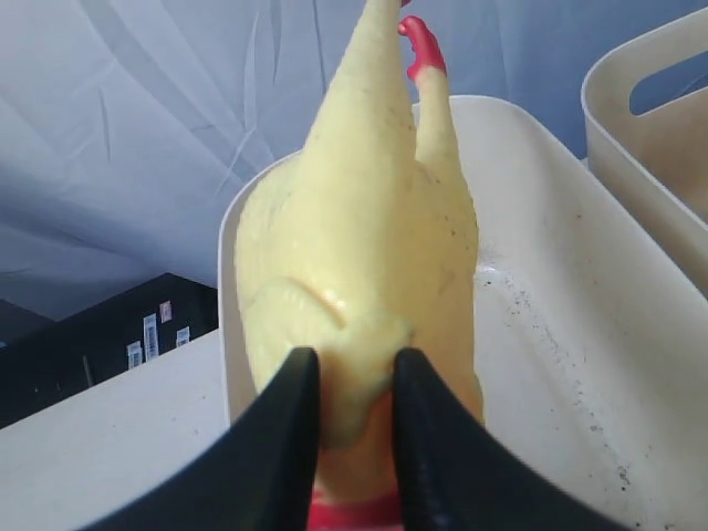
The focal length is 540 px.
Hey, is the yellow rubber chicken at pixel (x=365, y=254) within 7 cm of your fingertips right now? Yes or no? Yes
